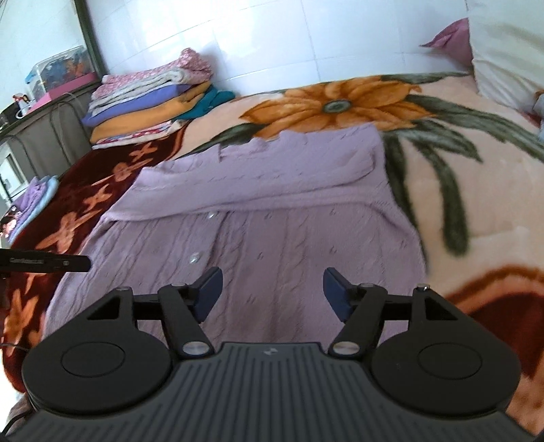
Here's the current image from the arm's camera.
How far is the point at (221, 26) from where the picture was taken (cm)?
73.1
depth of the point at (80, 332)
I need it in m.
0.051
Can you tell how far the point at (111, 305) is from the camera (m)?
0.073
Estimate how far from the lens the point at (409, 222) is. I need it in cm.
23.8
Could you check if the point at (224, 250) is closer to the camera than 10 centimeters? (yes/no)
No
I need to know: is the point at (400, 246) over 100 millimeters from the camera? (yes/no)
Yes
